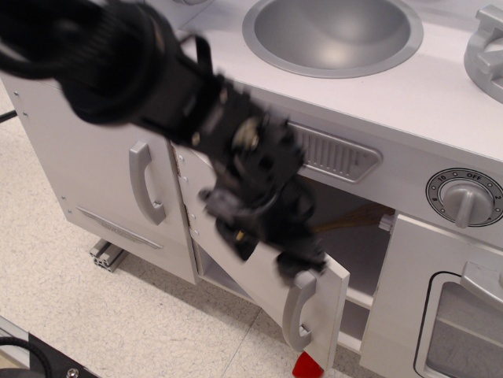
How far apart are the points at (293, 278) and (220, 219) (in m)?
0.069
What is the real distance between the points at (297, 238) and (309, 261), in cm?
2.1
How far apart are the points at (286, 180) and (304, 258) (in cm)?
7.7
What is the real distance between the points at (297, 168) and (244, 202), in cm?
3.6
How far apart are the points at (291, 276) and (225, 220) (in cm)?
6.2
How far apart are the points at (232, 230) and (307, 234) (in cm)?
6.1
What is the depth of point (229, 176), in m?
0.262
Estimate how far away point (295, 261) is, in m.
0.327
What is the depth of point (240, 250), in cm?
37.5
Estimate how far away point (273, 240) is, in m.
0.323
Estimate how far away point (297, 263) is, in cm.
32.9
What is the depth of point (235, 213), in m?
0.287
